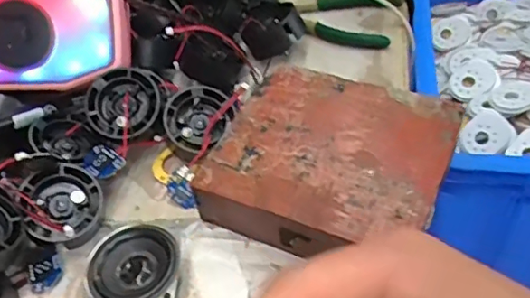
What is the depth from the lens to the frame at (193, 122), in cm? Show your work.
Edges: (162, 115), (235, 115)
Physical size across the view ≈ 5.3 cm
Size in pixels = 235 - 162 = 73 px
Focal length ≈ 550 px
Depth = focal length × physical size / size in pixels = 550 × 5.3 / 73 = 39.9 cm
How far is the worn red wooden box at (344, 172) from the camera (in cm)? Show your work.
Edges: (201, 160), (432, 212)
Physical size across the view ≈ 16.2 cm
Size in pixels = √((432 - 201)² + (212 - 160)²) = 237 px
Depth = focal length × physical size / size in pixels = 550 × 16.2 / 237 = 37.6 cm
